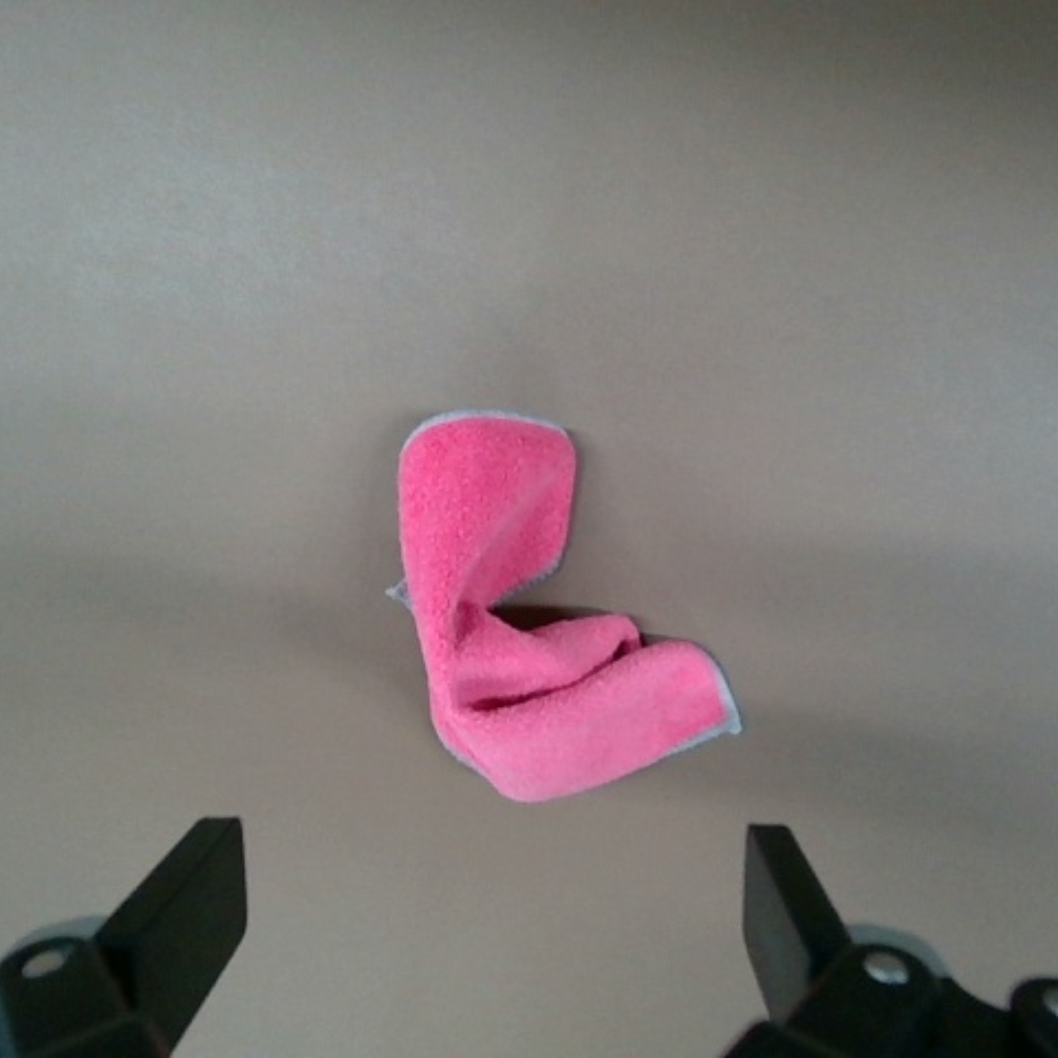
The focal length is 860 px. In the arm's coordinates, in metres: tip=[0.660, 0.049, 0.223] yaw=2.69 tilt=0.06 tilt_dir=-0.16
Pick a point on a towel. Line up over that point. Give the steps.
Towel: at (556, 710)
Where the gripper would land: (553, 627)
Gap right in the picture ≈ 0.001 m
Gap up in the picture ≈ -0.026 m
Picture right, in the arm's axes = (cos(yaw), sin(yaw)) = (cos(2.69), sin(2.69)) = (-0.900, 0.436)
Picture up, in the arm's axes = (-sin(yaw), cos(yaw)) = (-0.436, -0.900)
Move = gap right * picture right + gap up * picture up = 0.001 * (-0.900, 0.436) + (-0.026) * (-0.436, -0.900) = (0.010, 0.024) m
New position = tip + move = (0.660, 0.049) + (0.010, 0.024) = (0.670, 0.073) m
Distance to move = sqrt(0.010^2 + 0.024^2) = 0.026 m
Lined up to begin with (within 0.02 m)? 0.026 >= 0.02, so no
